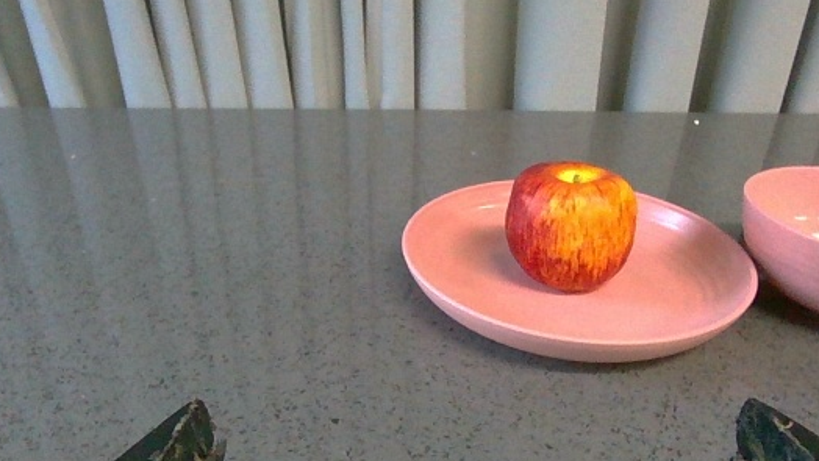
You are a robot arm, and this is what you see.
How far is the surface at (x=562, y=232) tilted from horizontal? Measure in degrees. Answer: 81
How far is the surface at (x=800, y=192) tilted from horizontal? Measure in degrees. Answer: 70
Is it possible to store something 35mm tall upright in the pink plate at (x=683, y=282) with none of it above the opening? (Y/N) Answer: N.
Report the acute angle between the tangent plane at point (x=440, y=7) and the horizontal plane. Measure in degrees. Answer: 85
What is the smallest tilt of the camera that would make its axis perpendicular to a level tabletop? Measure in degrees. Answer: 65
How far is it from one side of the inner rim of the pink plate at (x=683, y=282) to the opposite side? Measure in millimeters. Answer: 180
